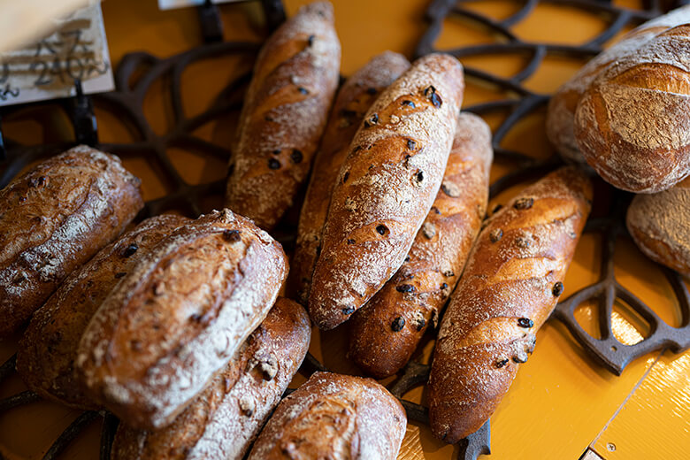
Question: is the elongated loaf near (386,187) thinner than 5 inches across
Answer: Yes.

